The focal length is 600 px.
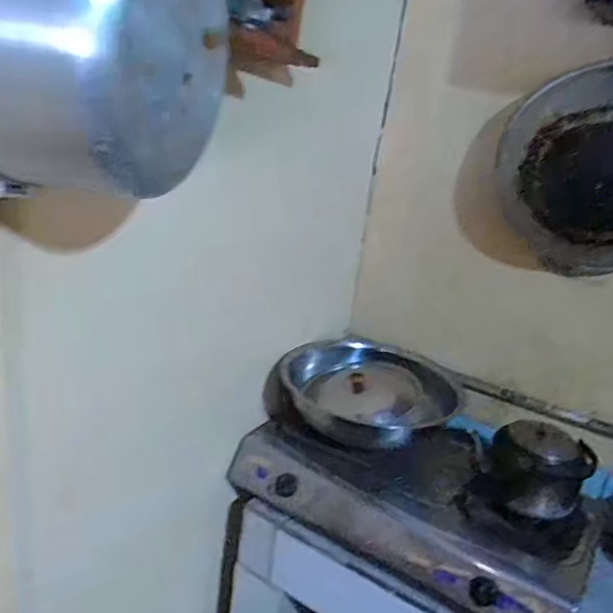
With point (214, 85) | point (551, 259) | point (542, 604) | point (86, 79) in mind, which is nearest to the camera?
point (86, 79)

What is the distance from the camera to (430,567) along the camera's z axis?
1.090m

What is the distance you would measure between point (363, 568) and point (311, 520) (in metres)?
0.133

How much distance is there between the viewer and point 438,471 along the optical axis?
3.851 ft

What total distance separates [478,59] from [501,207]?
315 mm

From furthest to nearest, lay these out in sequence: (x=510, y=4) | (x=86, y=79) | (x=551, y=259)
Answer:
(x=551, y=259), (x=510, y=4), (x=86, y=79)

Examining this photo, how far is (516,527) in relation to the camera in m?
1.081

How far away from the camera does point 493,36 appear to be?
3.940 ft

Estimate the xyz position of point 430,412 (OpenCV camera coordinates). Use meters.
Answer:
(0.267, 0.228, 1.283)

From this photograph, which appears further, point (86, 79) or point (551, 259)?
point (551, 259)

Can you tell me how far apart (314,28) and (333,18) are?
0.178 ft

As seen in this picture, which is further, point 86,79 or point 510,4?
point 510,4

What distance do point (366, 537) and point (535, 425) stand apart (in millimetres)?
383

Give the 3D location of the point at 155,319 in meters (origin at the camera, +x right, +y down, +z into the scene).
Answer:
(-0.360, 0.031, 1.428)

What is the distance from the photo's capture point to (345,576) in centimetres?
116.3

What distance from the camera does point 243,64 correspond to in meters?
0.955

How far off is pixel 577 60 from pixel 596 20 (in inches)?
2.70

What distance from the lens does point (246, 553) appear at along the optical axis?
1.264 m

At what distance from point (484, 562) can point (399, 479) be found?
0.683ft

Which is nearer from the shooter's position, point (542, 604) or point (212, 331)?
point (542, 604)

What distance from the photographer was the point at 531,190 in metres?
1.218

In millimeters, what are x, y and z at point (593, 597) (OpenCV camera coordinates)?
(514, 521, 1071)

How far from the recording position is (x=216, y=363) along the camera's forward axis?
1463mm
